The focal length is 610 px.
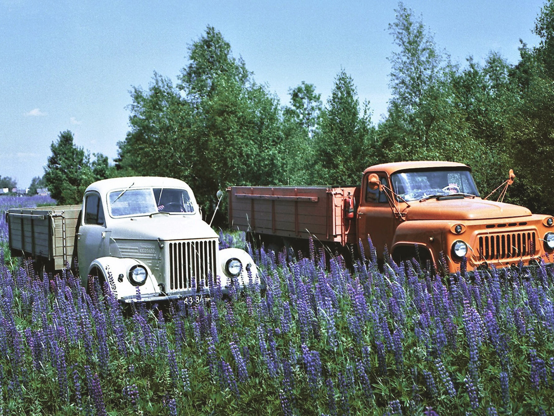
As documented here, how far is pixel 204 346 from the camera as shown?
6188 millimetres

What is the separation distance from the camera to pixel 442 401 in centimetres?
467

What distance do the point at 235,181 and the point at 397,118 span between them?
310 inches

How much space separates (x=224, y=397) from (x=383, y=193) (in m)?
5.87

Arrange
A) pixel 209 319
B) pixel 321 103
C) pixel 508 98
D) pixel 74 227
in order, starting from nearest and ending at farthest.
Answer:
pixel 209 319 → pixel 74 227 → pixel 508 98 → pixel 321 103

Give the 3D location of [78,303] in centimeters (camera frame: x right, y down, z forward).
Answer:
(-229, 109, 704)

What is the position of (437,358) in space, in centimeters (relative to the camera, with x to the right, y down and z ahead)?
(131, 122, 502)

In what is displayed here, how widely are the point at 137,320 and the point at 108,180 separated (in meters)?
3.63

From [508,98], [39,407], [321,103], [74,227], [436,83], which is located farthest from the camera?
[321,103]

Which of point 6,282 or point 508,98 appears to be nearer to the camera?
point 6,282

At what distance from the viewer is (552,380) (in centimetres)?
470

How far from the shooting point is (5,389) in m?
5.54

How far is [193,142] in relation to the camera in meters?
30.3

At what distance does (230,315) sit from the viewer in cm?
670

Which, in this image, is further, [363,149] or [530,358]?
[363,149]

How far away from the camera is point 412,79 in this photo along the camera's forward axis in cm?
2814

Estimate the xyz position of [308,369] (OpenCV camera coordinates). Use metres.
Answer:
(0.23, 1.21, 4.59)

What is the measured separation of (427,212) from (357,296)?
11.7ft

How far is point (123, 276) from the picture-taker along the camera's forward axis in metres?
7.61

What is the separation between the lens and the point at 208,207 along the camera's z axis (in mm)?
29963

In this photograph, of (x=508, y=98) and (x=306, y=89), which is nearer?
(x=508, y=98)

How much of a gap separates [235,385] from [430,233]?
4663 millimetres

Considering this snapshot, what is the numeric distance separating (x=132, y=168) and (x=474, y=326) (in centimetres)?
3910
